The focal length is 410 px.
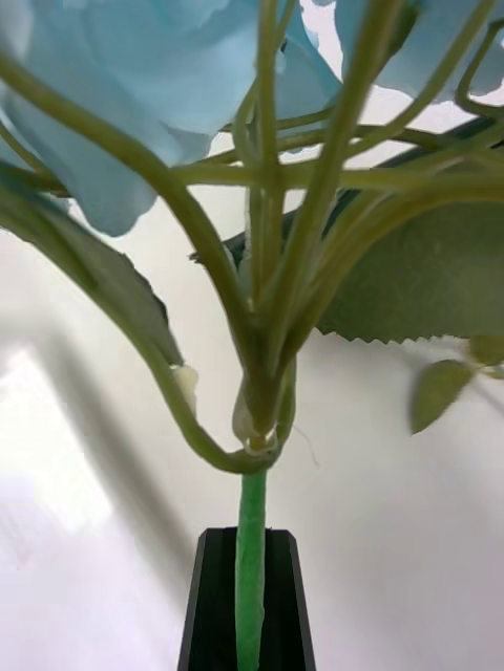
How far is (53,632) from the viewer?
0.803 feet

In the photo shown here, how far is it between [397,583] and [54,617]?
0.714ft

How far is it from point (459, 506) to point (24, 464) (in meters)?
0.290

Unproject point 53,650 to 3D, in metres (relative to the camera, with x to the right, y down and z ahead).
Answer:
(-0.117, 0.189, 0.243)

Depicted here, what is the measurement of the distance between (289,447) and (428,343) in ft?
0.412

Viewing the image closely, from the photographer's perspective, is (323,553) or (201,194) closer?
(323,553)

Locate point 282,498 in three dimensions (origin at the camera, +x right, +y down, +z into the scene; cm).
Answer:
(2.2, 10.9, 27.4)

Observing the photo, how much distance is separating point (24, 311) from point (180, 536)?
0.605ft

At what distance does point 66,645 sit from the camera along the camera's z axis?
0.800ft

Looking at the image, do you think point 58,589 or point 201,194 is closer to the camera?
point 58,589

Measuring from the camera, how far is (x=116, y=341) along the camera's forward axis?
0.283m

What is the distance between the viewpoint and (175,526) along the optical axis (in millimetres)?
267

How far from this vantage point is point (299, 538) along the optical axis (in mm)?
271

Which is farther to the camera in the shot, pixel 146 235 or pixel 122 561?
pixel 146 235

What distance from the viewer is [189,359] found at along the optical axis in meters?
0.284

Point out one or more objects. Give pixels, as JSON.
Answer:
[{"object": "blue hydrangea", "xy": [189, 93]}]

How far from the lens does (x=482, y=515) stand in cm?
28.0

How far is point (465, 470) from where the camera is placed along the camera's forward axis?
28.4 centimetres
